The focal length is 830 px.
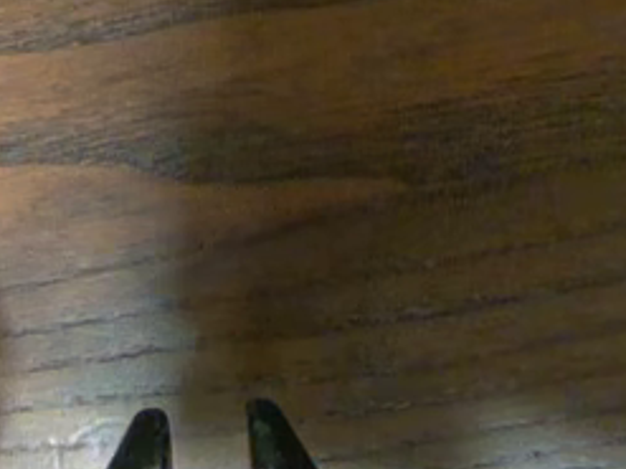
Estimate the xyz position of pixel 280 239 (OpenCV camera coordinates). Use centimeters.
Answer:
(-0.4, 0.1, 10.3)

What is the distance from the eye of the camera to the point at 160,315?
0.351 ft

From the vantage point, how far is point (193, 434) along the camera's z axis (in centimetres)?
10.9

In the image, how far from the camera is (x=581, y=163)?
9.7 centimetres

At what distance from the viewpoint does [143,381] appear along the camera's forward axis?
109mm

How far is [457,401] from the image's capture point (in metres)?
0.104

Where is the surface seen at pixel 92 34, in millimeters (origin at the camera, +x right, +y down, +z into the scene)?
(-28, -26, 102)

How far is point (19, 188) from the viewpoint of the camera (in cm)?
10.6

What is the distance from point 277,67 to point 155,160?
0.020 meters

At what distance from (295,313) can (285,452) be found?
1.00 inches

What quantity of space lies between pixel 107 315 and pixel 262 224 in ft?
0.081

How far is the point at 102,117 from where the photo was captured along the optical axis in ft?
0.339

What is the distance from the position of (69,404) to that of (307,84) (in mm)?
54

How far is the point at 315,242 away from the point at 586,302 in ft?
0.103

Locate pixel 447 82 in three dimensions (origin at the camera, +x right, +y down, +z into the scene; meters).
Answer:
(0.015, -0.018, 0.098)

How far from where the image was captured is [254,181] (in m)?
0.102

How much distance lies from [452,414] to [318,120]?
0.128 ft

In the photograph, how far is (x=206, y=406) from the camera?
0.108 m
